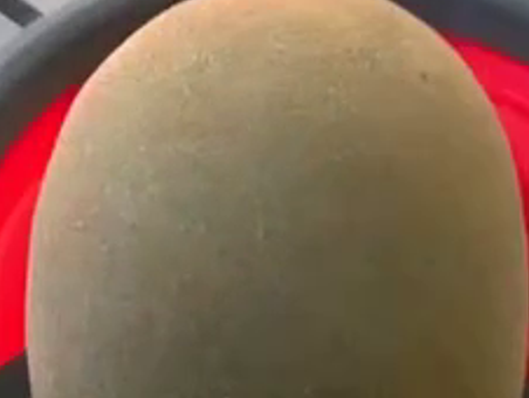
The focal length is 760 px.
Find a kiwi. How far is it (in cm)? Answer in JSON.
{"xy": [279, 256], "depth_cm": 5.8}
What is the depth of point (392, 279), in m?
0.057
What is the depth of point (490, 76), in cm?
20.2
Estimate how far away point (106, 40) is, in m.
0.179
